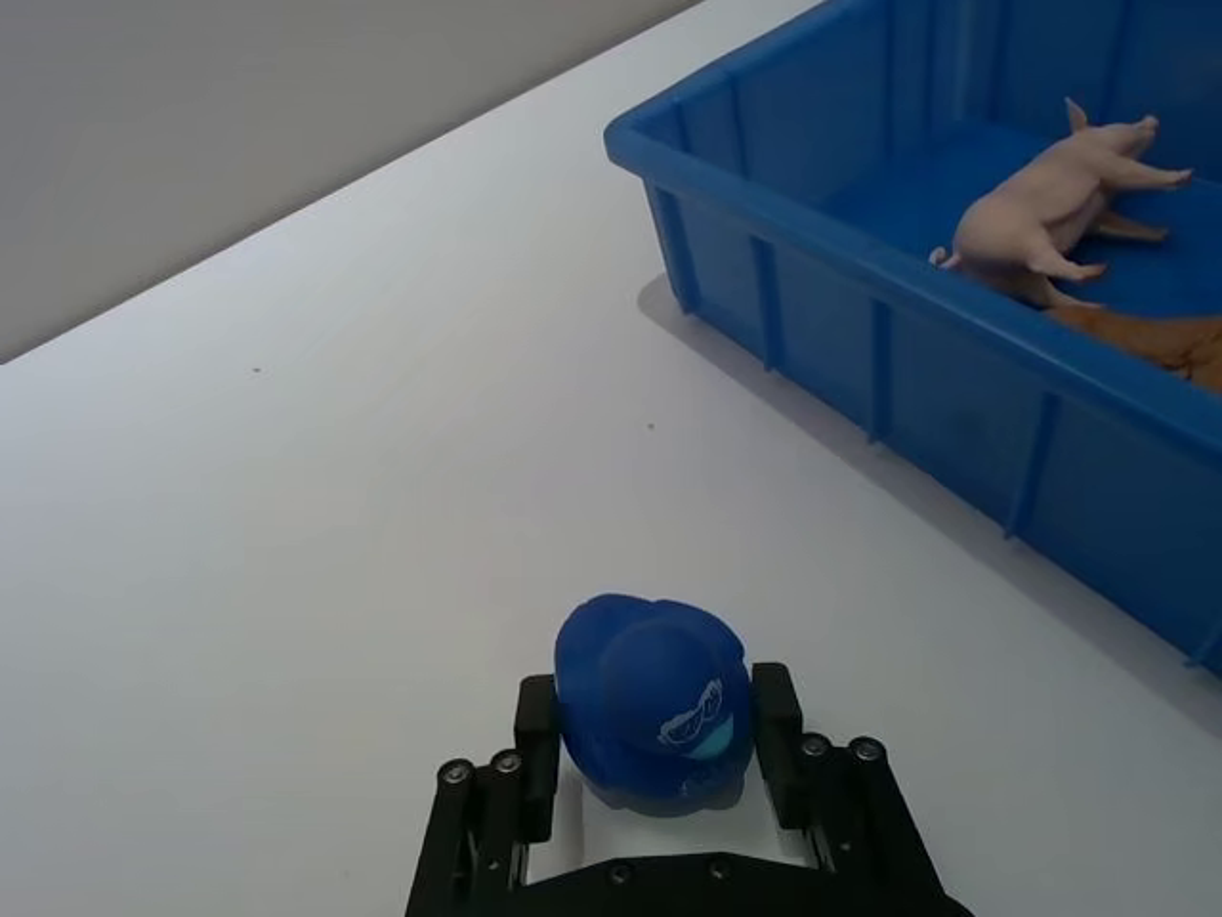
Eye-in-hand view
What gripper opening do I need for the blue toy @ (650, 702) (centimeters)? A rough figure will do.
That'd be about 4cm.

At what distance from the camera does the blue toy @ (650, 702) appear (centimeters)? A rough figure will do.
Depth: 14cm.

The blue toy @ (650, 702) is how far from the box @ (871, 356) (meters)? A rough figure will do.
Approximately 0.10m.

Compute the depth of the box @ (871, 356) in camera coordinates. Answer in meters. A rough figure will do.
It's about 0.19m away.

